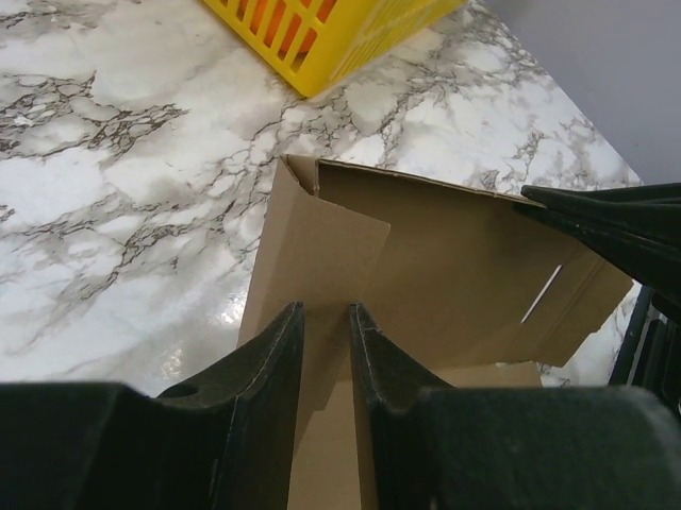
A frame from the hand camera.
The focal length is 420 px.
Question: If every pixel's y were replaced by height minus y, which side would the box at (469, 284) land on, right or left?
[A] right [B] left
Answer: [A]

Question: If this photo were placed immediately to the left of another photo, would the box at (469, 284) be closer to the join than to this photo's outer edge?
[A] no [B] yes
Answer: [B]

